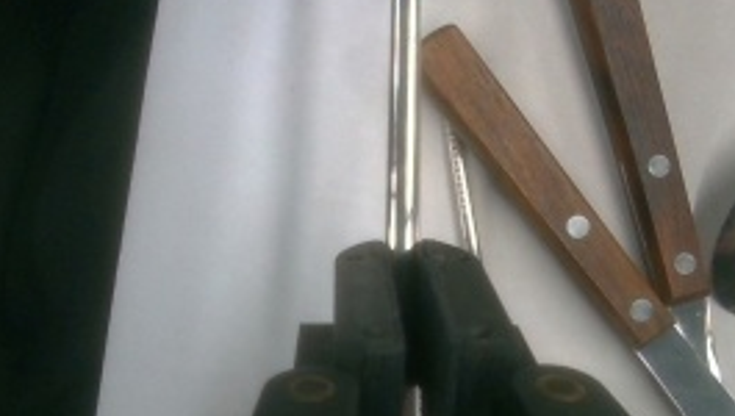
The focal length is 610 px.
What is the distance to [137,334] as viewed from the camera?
0.526 feet

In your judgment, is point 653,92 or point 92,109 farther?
point 92,109

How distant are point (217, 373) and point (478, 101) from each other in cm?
10.0

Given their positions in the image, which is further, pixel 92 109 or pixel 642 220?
pixel 92 109

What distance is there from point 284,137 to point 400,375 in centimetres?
10.2

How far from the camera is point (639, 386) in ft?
0.551

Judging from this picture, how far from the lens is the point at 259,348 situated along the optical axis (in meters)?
0.162

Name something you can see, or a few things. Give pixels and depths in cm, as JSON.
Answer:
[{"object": "thin metal chopstick", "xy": [400, 84], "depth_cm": 10.7}]

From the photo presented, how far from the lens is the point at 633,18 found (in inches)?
6.37

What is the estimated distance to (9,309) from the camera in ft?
0.768

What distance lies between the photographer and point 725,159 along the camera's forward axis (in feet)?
0.567

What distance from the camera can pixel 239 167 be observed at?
6.45 inches

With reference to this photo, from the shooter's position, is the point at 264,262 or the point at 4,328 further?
the point at 4,328

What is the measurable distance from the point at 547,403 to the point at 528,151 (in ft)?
0.328

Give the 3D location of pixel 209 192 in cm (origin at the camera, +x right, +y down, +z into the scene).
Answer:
(-4.3, -0.4, 16.3)

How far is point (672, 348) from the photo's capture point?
0.159 metres

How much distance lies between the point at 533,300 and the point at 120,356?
0.115m

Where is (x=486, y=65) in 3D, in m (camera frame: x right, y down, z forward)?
(0.030, -0.036, 0.158)
